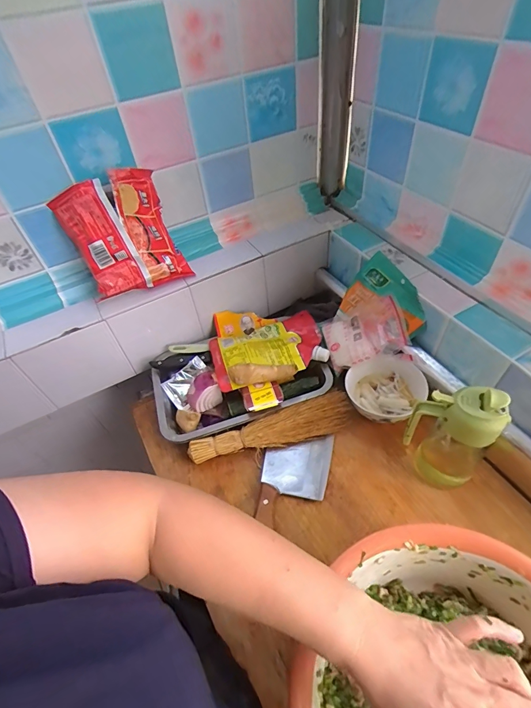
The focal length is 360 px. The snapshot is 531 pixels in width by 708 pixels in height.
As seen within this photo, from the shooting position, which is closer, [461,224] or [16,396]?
[461,224]

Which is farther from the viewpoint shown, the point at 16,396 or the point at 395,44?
the point at 16,396

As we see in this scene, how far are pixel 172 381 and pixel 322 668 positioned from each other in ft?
1.494

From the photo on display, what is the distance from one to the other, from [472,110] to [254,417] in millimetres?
521

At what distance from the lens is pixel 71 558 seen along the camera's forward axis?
0.807 ft

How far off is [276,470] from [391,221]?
19.37 inches

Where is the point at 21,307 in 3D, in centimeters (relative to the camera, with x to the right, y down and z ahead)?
(-41.3, -7.8, 61.5)

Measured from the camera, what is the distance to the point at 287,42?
56.9cm

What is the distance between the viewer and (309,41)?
22.84 inches

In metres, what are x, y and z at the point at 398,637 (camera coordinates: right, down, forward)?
(0.103, 0.218, 0.280)

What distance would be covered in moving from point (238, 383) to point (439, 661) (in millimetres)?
409

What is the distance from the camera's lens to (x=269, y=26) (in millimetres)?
542

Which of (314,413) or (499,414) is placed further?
(314,413)

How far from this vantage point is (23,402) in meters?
0.626

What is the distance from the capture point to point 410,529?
0.400m

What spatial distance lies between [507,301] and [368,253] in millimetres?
232

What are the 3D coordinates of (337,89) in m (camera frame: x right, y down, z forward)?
(0.123, -0.453, 0.621)

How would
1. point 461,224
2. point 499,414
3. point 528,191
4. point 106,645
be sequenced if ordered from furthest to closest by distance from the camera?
point 461,224 → point 528,191 → point 499,414 → point 106,645

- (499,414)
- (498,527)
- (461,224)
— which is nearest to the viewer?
(499,414)

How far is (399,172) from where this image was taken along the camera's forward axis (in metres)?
0.606

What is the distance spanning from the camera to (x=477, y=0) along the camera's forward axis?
1.343ft

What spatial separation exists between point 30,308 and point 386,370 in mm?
621

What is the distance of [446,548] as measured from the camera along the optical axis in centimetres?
39.5
